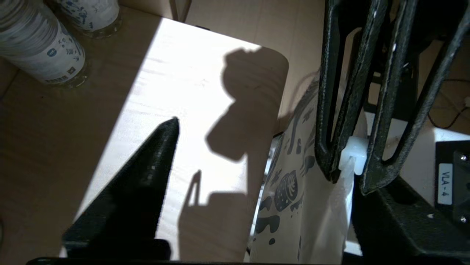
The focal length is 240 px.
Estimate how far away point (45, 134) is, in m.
0.29
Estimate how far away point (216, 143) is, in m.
0.31
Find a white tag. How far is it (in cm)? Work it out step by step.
Pixel: (445, 184)
Edges: (444, 204), (445, 163)
Size in pixels = sqrt((445 - 444)^2 + (204 - 163)^2) = 41 px
Real size ≈ 4.0 cm
Distance = focal length * real size / size in pixels = 240 * 4.0 / 41 = 23.4 cm
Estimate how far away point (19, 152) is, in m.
0.28
